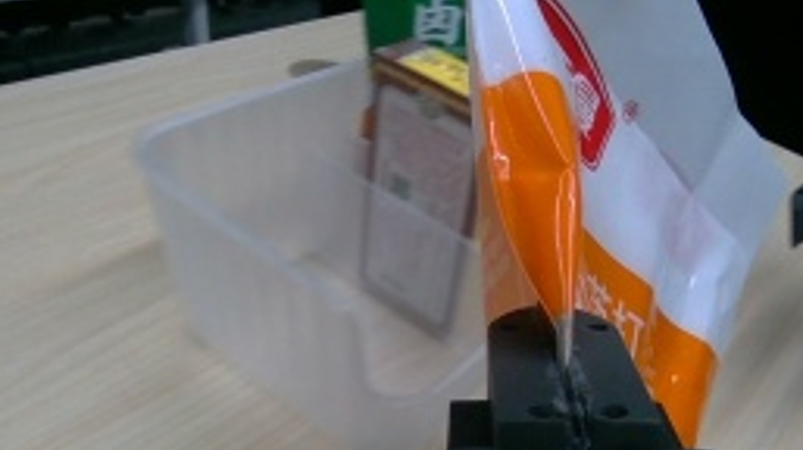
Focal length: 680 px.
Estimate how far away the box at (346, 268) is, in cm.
28.6
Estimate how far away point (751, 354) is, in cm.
37.7
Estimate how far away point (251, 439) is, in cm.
27.5
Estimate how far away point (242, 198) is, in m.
0.316
